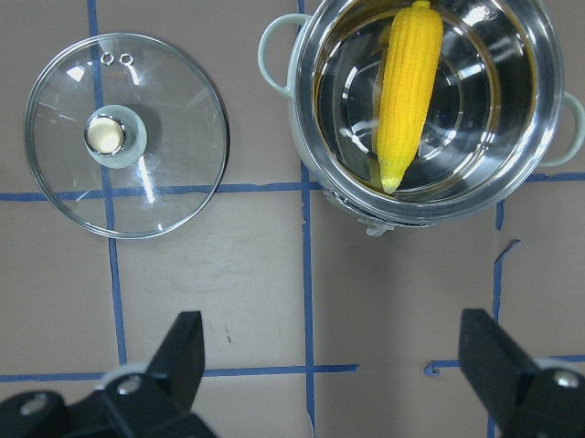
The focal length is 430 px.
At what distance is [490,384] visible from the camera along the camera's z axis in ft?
0.396

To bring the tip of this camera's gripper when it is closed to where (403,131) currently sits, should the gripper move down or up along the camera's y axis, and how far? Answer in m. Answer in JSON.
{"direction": "up", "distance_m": 0.123}

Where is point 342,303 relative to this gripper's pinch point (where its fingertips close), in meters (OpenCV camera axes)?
(0.042, 0.070, 0.382)

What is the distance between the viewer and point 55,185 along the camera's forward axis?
514 mm

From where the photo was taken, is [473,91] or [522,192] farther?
[522,192]

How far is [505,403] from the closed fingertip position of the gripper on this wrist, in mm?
65

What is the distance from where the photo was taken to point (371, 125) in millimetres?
466

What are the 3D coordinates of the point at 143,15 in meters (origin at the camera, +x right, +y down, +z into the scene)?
(-0.180, -0.231, 0.489)

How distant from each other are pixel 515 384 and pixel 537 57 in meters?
0.363

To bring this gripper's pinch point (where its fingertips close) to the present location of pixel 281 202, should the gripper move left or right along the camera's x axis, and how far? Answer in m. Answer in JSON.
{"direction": "left", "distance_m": 0.034}

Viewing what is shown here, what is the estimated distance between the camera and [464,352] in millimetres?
141

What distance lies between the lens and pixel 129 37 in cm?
49.0

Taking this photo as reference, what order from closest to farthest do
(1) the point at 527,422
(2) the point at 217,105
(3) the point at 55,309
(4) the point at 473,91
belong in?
(1) the point at 527,422 → (4) the point at 473,91 → (2) the point at 217,105 → (3) the point at 55,309

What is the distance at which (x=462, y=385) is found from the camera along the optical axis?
560mm

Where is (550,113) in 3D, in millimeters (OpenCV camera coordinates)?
(223, -92, 379)

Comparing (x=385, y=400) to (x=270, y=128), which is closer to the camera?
(x=270, y=128)

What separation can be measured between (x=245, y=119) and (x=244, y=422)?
0.391 m

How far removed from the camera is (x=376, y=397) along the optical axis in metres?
0.560

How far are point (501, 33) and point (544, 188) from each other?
0.711 feet

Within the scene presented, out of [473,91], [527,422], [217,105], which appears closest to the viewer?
[527,422]

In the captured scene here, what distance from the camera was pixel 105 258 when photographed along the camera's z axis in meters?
0.528

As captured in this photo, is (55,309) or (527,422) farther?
(55,309)

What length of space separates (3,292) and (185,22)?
400mm

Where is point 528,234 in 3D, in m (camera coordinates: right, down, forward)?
(0.285, 0.022, 0.532)

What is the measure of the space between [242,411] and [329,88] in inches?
16.51

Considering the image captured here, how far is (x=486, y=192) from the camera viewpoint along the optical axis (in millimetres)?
387

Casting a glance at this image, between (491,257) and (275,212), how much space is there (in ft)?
0.906
